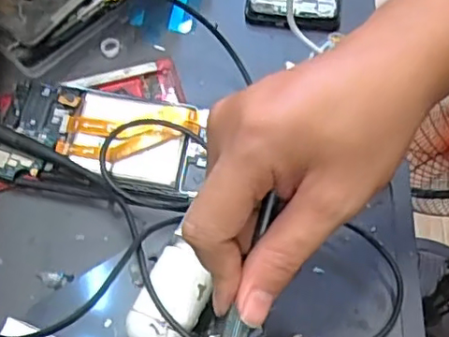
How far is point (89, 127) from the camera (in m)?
0.409
